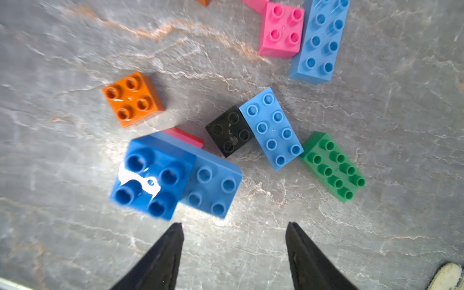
If the robot picked up the black square at pixel (x=230, y=131), it would carry it to the orange square at pixel (x=133, y=99) by moving it to the left in the frame.
Horizontal centring requires the dark blue square brick at pixel (x=150, y=180) to move toward the right.
Horizontal move in the image needed to bring the pink square at pixel (x=280, y=30) to the orange square at pixel (x=133, y=99): left.
